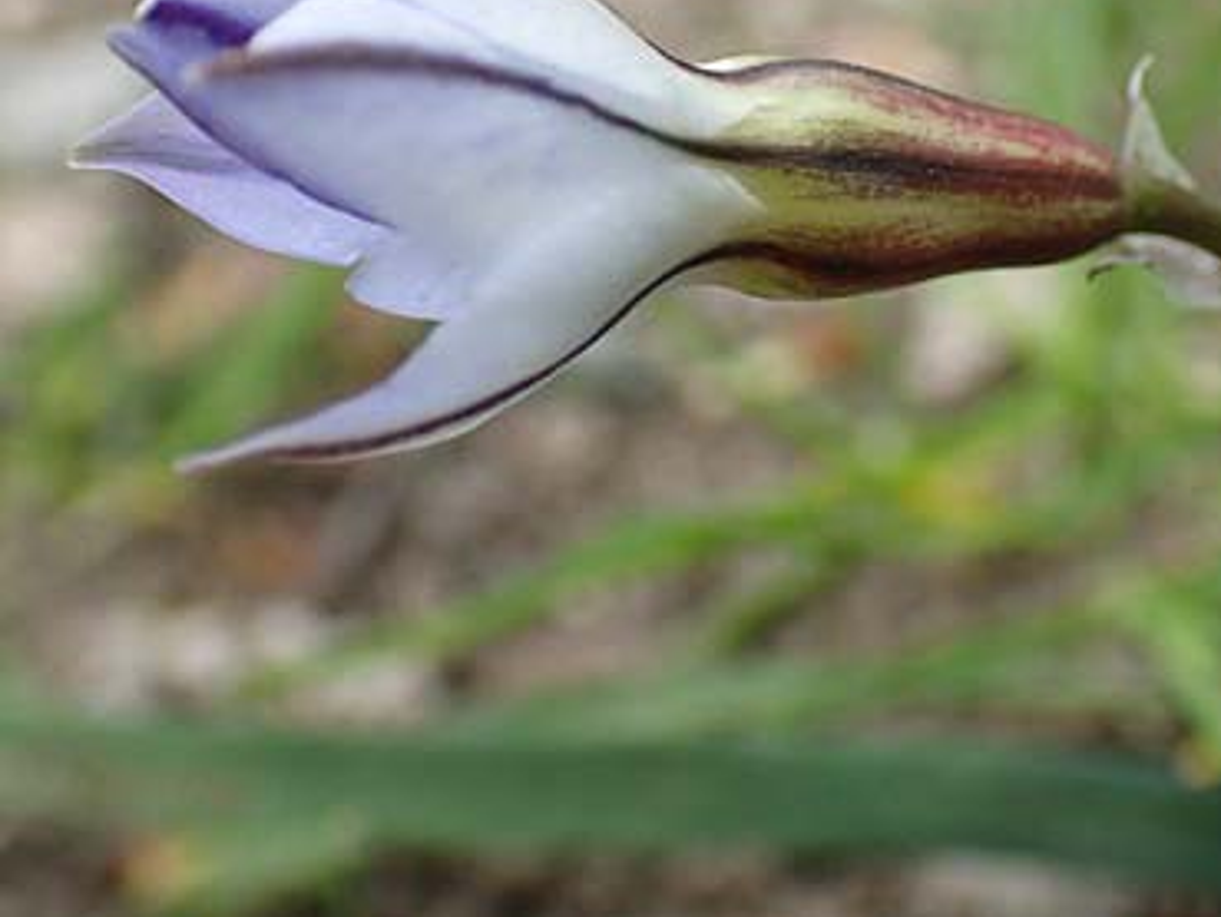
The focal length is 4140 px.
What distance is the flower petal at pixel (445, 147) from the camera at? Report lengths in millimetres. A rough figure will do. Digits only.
133

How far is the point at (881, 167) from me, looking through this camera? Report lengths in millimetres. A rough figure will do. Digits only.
145

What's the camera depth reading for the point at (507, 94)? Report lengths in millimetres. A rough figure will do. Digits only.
135

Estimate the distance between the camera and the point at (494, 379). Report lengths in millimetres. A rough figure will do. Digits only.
137

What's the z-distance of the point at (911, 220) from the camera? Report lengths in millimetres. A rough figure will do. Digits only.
145

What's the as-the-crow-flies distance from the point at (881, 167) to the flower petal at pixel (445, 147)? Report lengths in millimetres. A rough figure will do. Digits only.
18

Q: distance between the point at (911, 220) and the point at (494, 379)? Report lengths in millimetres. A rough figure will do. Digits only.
17

